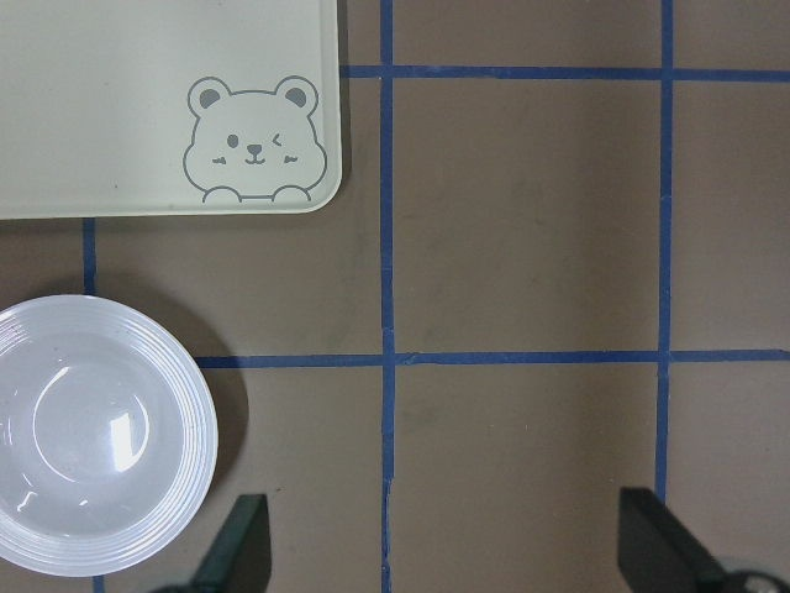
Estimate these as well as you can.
Pulling the tray at pixel 174,105 to centre it in the picture: is the leading edge its left or right side?
right

Hooking the plate at pixel 108,420 and towing it leftward across the picture would take it which way, away from the centre or toward the centre?
away from the centre

Moving sideways at a steady speed, the tray at pixel 174,105 would exit the picture slowest by heading which way, right or left?
right

For the longest reach from an image edge to the plate at pixel 108,420, should the arm enter from the right or left edge?
right

